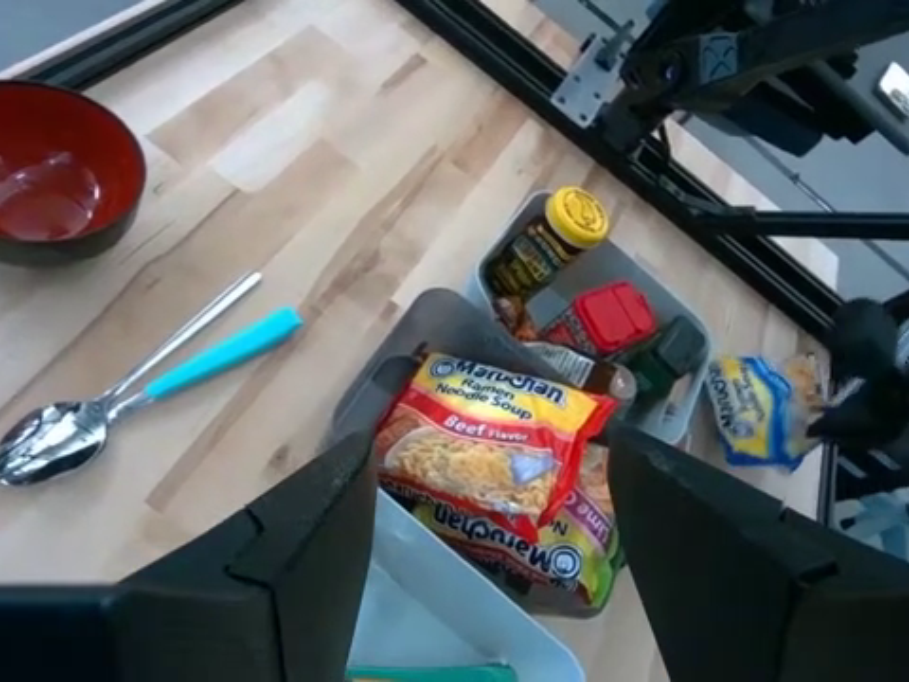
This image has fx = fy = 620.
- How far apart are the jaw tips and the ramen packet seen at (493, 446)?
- 10.6 inches
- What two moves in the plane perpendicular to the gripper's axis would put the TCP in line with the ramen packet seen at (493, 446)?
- 0.8 inches right and 5.1 inches down
